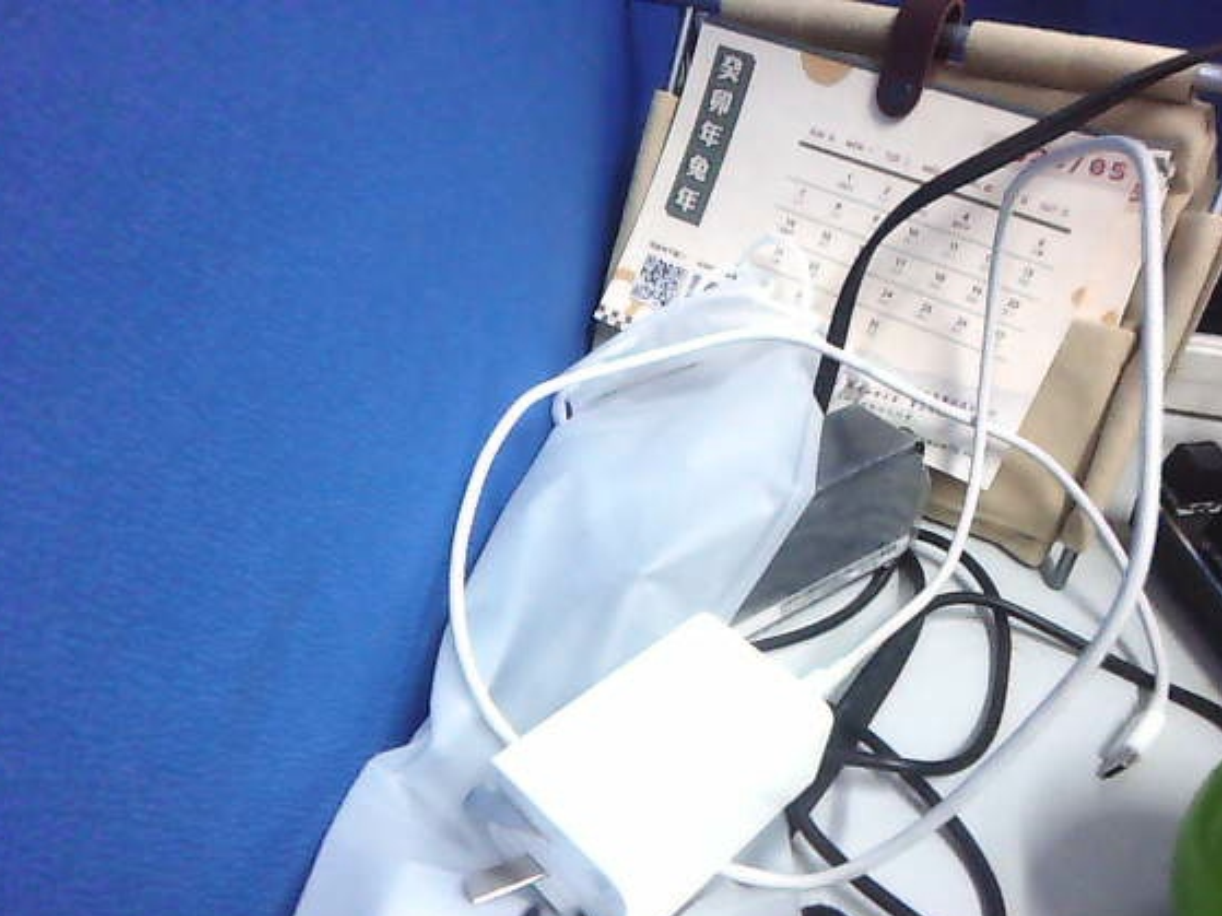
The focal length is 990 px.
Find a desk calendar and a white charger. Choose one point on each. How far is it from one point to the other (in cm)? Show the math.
Desk calendar: pixel (965, 239), depth ≈ 32.7 cm
White charger: pixel (656, 768), depth ≈ 21.1 cm
Offset in the image plane ≈ 17.8 cm
Depth offset = 32.7 - 21.1 = 11.6 cm
Straight-line distance = sqrt(offset in the image plane^2 + depth offset^2) = sqrt(17.8^2 + 11.6^2) = 21.2 cm
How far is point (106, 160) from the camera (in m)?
0.134
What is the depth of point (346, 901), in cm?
20.5
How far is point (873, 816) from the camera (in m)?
0.256
